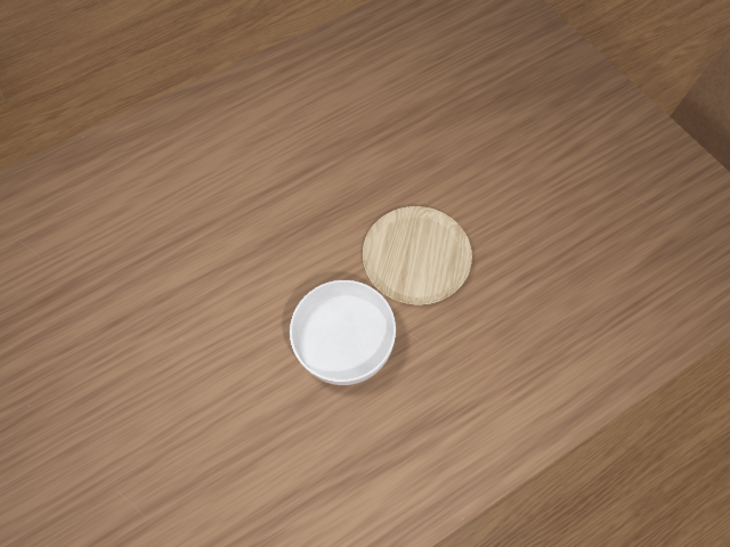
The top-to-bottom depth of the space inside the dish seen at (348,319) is 3.8 centimetres.
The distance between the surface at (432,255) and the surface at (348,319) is 14.5 centimetres.
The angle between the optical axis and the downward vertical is 24 deg.
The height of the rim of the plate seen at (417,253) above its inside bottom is 0.8 centimetres.
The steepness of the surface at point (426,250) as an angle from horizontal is 0 deg.
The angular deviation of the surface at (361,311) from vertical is 90 deg.
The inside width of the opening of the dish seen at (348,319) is 12.4 centimetres.
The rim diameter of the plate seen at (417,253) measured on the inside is 14.5 centimetres.
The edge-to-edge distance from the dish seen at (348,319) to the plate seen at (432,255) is 1.4 centimetres.
